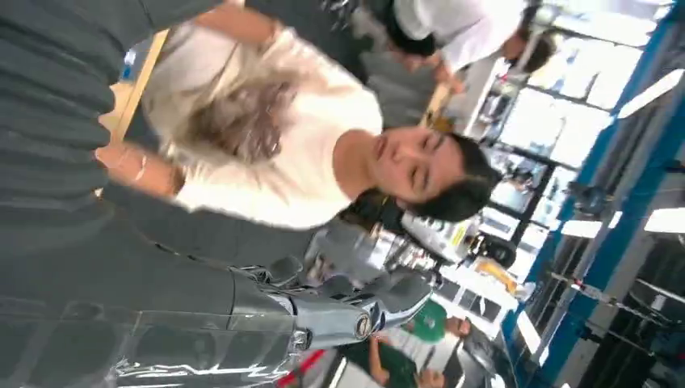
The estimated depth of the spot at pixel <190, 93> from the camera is 77 centimeters.
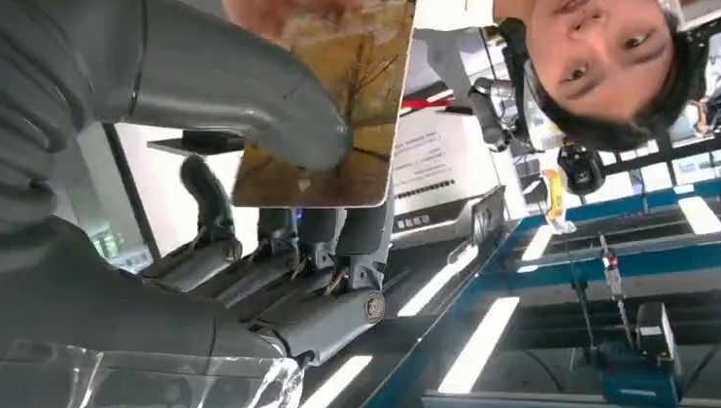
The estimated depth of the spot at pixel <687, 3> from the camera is 217 centimeters.
